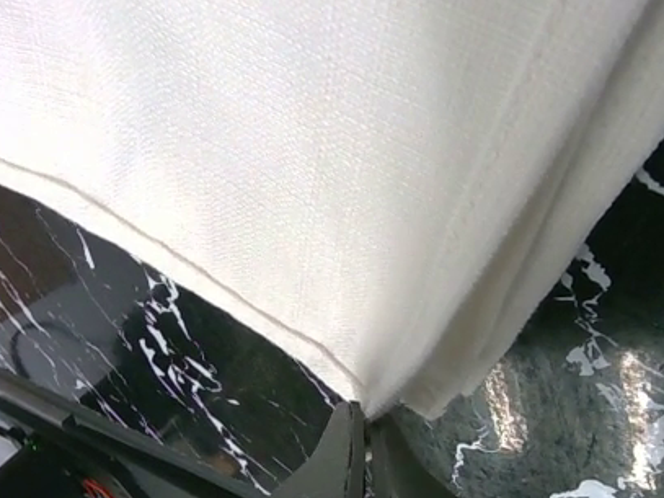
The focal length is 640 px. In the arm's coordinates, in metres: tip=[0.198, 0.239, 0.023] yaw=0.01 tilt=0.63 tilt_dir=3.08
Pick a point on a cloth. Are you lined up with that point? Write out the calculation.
Cloth: pixel (364, 144)
Spot straight below the gripper: (391, 398)
Gap right in the picture ≈ -0.004 m
Gap up in the picture ≈ 0.067 m
Picture right, in the arm's axes = (cos(yaw), sin(yaw)) = (cos(0.01), sin(0.01)) = (1.000, 0.010)
Picture up, in the arm's axes = (-sin(yaw), cos(yaw)) = (-0.010, 1.000)
Move = gap right × picture right + gap up × picture up = -0.004 × (1.000, 0.010) + 0.067 × (-0.010, 1.000) = (-0.005, 0.067) m
Goal = tip + move = (0.198, 0.239) + (-0.005, 0.067) = (0.193, 0.306) m
Distance to move = √((-0.005)² + 0.067²) = 0.067 m
Lined up (within 0.02 m)? 0.067 ≥ 0.02, so no
